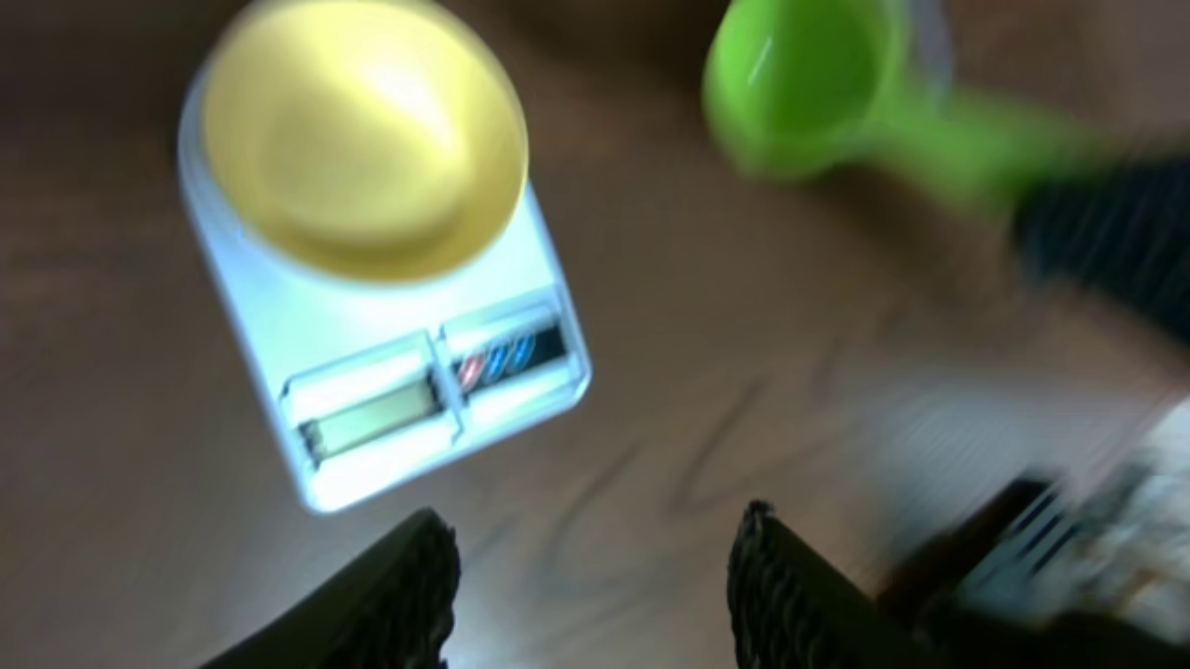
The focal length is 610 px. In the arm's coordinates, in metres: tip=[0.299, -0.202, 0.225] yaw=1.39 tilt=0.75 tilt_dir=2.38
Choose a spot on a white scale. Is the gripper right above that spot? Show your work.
White scale: pixel (411, 370)
Where the gripper would land: (389, 464)
Gap right in the image ≈ 0.007 m
Gap up in the image ≈ 0.045 m
Image right, in the arm's axes = (cos(yaw), sin(yaw)) = (cos(1.39), sin(1.39)) = (0.180, 0.984)
Image up, in the arm's axes = (-sin(yaw), cos(yaw)) = (-0.984, 0.180)
Move = gap right × image right + gap up × image up = 0.007 × (0.180, 0.984) + 0.045 × (-0.984, 0.180) = (-0.043, 0.015) m
Target = tip + move = (0.299, -0.202) + (-0.043, 0.015) = (0.256, -0.187) m
Distance to move = √((-0.043)² + 0.015²) = 0.046 m
Lined up (within 0.02 m)? 0.046 ≥ 0.02, so no
